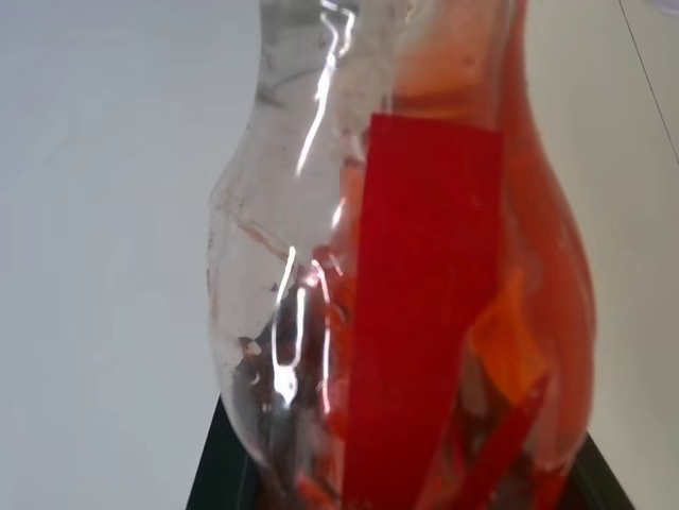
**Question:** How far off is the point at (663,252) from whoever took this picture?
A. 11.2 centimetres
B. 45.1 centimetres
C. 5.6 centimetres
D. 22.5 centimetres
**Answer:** D. 22.5 centimetres

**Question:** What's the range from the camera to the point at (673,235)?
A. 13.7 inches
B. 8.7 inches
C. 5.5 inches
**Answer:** B. 8.7 inches

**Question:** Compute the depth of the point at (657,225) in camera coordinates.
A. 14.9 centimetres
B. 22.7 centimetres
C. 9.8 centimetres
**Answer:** B. 22.7 centimetres

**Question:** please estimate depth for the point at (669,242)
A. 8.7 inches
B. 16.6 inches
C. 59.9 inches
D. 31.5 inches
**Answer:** A. 8.7 inches

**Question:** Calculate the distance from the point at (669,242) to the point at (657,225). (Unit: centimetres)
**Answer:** 1.1 centimetres.

